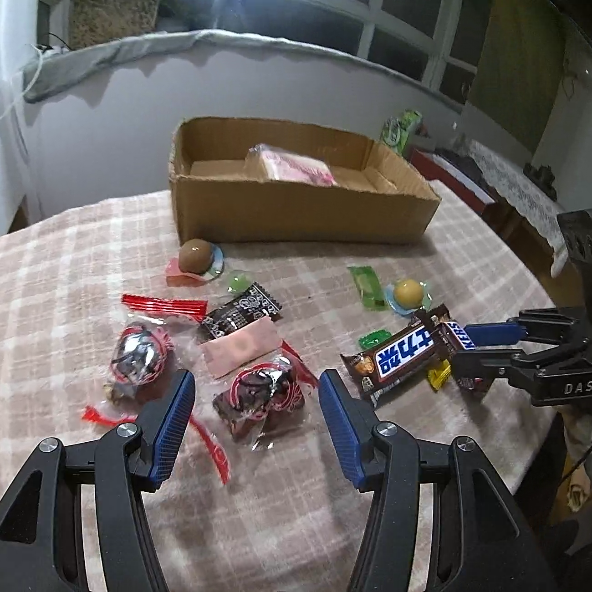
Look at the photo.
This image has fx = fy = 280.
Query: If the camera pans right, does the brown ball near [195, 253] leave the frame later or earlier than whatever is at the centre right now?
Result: earlier
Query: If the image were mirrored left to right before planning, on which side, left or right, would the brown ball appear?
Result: right
